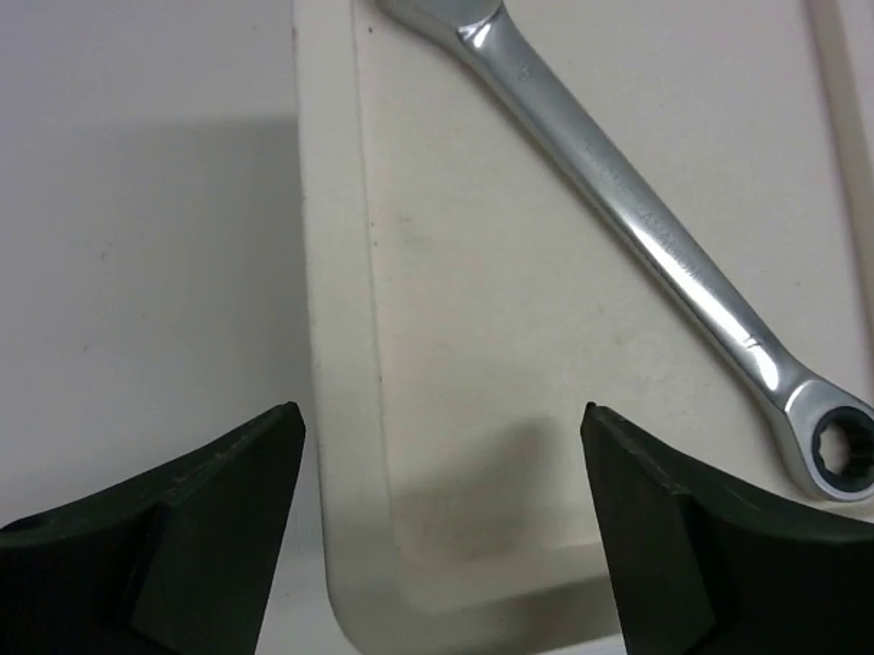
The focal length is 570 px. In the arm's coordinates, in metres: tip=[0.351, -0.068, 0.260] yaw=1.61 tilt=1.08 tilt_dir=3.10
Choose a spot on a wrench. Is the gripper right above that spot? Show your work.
Wrench: pixel (801, 403)
Spot straight below the gripper: (437, 418)
Gap right in the picture ≈ 0.108 m
Gap up in the picture ≈ 0.004 m
Picture right, in the arm's axes = (cos(yaw), sin(yaw)) = (cos(1.61), sin(1.61)) = (-0.039, 0.999)
Picture up, in the arm's axes = (-sin(yaw), cos(yaw)) = (-0.999, -0.039)
Move = gap right * picture right + gap up * picture up = 0.108 * (-0.039, 0.999) + 0.004 * (-0.999, -0.039) = (-0.008, 0.108) m
New position = tip + move = (0.351, -0.068) + (-0.008, 0.108) = (0.343, 0.040) m
Distance to move = sqrt((-0.008)^2 + 0.108^2) = 0.108 m
Lined up (within 0.02 m)? 0.108 >= 0.02, so no
